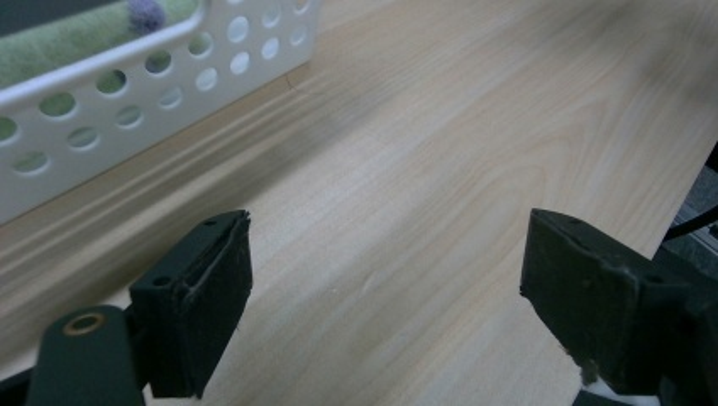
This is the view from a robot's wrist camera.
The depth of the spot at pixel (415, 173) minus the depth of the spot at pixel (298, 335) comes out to 41 millimeters.
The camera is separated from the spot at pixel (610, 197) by 181 millimeters.
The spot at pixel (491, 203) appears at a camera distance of 164 millimeters.
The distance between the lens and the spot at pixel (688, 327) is 60 millimeters.
